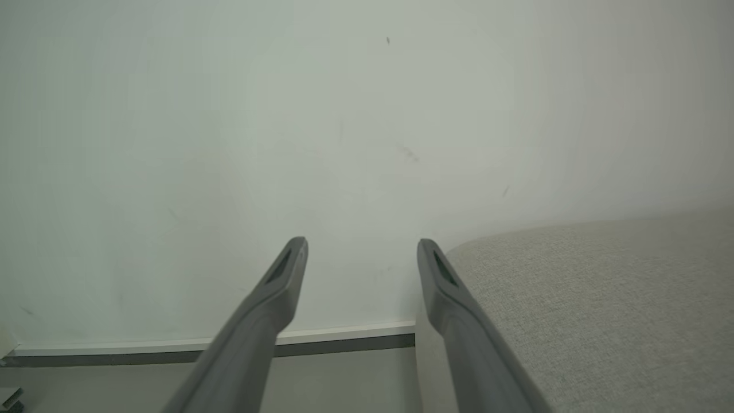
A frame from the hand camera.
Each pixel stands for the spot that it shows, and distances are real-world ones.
Q1. Determine the distance from the point at (456, 127) to the point at (89, 327). Round it.
A1. about 35 in

Q2. Determine the distance from the point at (287, 62) to the point at (113, 326). Round it.
A2. about 27 in

Q3. Determine the distance from the point at (276, 239) to the point at (171, 23). Round it.
A3. about 14 in

Q4. Depth estimate for the point at (276, 239), please. Round it.
A4. about 20 in

